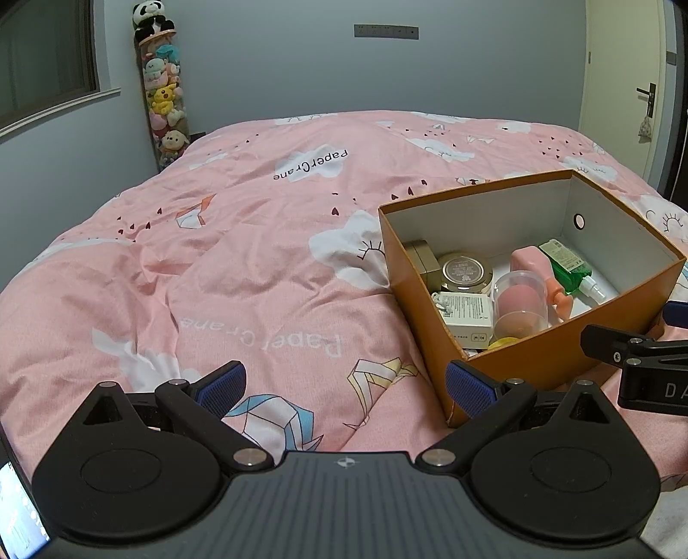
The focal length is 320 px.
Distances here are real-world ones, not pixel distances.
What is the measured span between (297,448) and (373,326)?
0.489ft

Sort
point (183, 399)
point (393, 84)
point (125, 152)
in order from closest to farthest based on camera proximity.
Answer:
point (183, 399) < point (125, 152) < point (393, 84)

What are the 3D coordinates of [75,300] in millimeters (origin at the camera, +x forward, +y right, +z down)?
(232, -265, 14)

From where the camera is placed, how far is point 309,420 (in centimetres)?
26.1

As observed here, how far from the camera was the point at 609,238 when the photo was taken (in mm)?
316

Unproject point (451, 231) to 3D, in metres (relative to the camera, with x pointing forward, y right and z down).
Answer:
(0.385, 0.134, -0.069)

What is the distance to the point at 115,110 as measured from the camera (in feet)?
4.323

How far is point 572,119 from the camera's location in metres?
1.926

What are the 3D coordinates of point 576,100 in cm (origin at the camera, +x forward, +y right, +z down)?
(181.0, 194.4, -155.7)

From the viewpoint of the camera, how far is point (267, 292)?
14.81 inches

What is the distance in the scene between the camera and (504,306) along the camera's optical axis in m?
0.303

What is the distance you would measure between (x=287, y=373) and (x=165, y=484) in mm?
256

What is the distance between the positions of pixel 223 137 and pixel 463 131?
34.78 inches

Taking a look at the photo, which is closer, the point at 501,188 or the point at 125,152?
the point at 501,188

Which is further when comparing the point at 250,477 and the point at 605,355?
the point at 605,355

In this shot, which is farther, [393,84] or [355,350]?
[393,84]

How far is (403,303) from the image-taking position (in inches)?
13.56

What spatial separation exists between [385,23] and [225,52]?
1.092 meters

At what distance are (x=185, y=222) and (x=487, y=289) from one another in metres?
0.492

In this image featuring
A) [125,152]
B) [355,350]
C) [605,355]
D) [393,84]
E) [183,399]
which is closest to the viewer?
[183,399]

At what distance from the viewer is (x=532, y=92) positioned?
1.833 m

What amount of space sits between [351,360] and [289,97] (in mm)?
2119

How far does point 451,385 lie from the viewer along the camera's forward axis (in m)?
0.128
